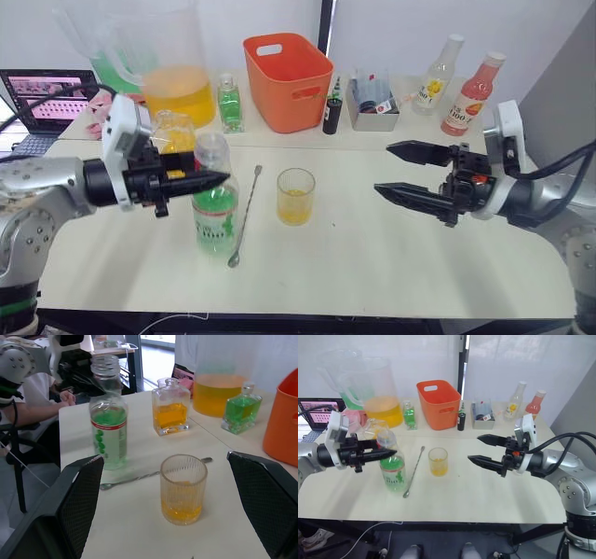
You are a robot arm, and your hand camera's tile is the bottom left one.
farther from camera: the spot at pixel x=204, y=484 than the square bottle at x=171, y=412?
no

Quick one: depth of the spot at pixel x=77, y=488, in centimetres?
6.7 centimetres from the camera.

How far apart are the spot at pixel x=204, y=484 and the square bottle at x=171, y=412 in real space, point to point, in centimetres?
I'd say 26.3 centimetres.

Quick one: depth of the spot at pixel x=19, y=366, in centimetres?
The camera is 32.0 centimetres from the spot at pixel x=19, y=366.

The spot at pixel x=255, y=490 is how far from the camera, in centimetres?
7.7 centimetres from the camera.

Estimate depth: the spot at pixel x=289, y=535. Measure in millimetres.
61 millimetres or so.

